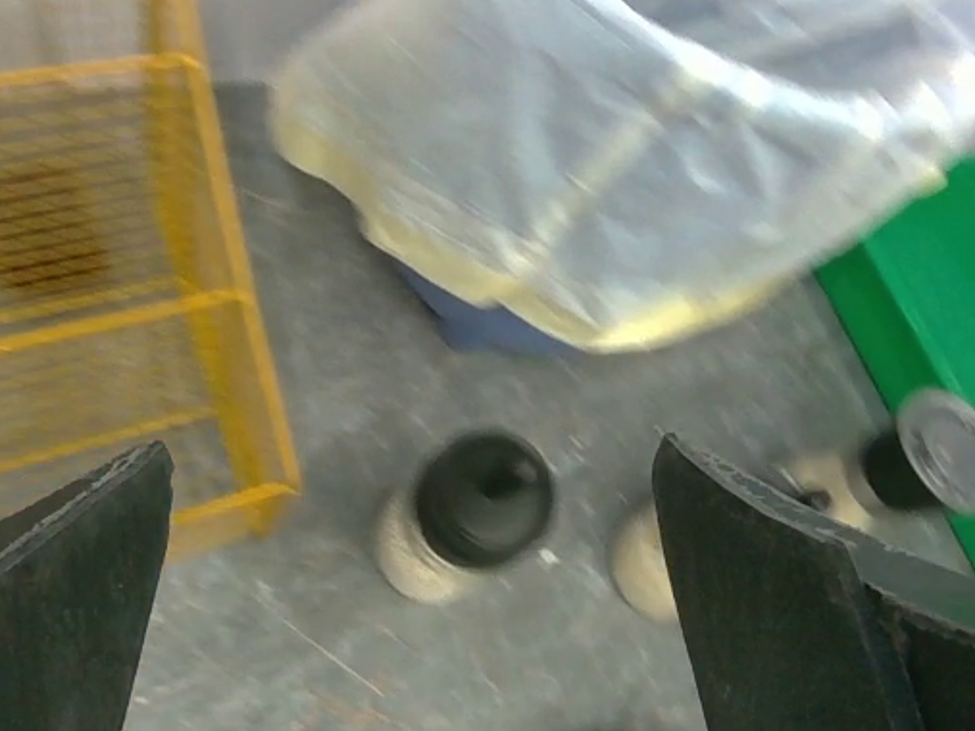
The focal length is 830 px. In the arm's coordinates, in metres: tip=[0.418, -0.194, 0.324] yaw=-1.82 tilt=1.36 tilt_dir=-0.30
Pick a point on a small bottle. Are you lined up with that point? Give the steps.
Small bottle: at (464, 520)
Where the gripper would land if lowered vertically: (268, 673)
Offset right in the picture ≈ 0.069 m
Offset up in the picture ≈ 0.052 m
Picture right, in the arm's axes = (cos(yaw), sin(yaw)) = (cos(-1.82), sin(-1.82)) = (-0.247, -0.969)
Picture up, in the arm's axes = (-sin(yaw), cos(yaw)) = (0.969, -0.247)
Move = offset right * picture right + offset up * picture up = 0.069 * (-0.247, -0.969) + 0.052 * (0.969, -0.247) = (0.033, -0.080) m
New position = tip + move = (0.418, -0.194) + (0.033, -0.080) = (0.451, -0.274) m
Distance to move = sqrt(0.033^2 + (-0.080)^2) = 0.087 m
Lined up (within 0.02 m)? 0.087 >= 0.02, so no
